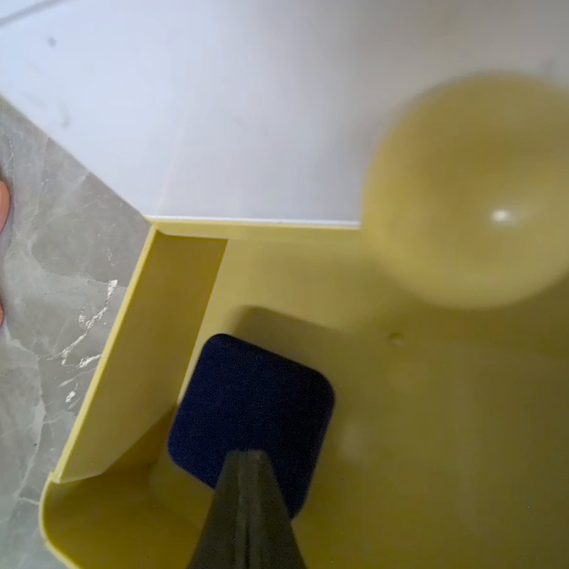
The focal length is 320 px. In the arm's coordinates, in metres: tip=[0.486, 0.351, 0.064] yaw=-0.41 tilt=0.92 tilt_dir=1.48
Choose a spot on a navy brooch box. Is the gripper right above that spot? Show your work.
Navy brooch box: pixel (249, 394)
Spot straight below the gripper: (269, 461)
Gap right in the image ≈ -0.007 m
Gap up in the image ≈ 0.022 m
Image right, in the arm's axes = (cos(yaw), sin(yaw)) = (cos(-0.41), sin(-0.41)) = (0.917, -0.399)
Image up, in the arm's axes = (-sin(yaw), cos(yaw)) = (0.399, 0.917)
Move = gap right × image right + gap up × image up = -0.007 × (0.917, -0.399) + 0.022 × (0.399, 0.917) = (0.002, 0.023) m
New position = tip + move = (0.486, 0.351) + (0.002, 0.023) = (0.488, 0.374) m
Distance to move = √(0.002² + 0.023²) = 0.023 m
Lined up (within 0.02 m)? 0.023 ≥ 0.02, so no
